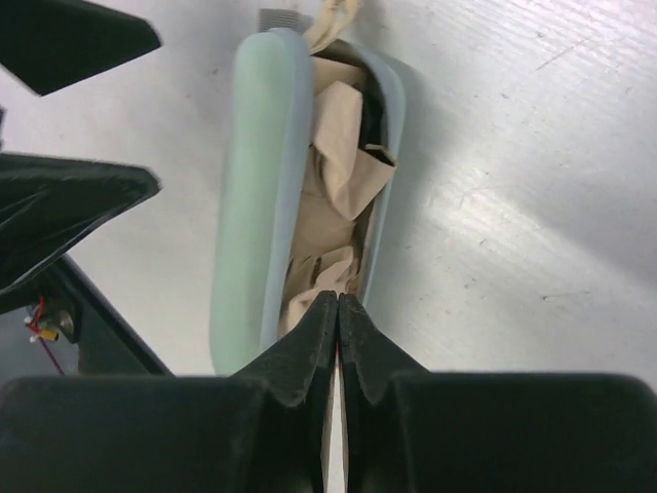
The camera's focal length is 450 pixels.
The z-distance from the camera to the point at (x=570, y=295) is 191 millimetres.
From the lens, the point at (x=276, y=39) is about 163 millimetres away.
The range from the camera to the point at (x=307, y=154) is 177 millimetres.
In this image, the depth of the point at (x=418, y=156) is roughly 216 millimetres.
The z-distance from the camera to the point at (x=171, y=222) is 361 millimetres.
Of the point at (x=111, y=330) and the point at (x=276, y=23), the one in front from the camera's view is the point at (x=276, y=23).
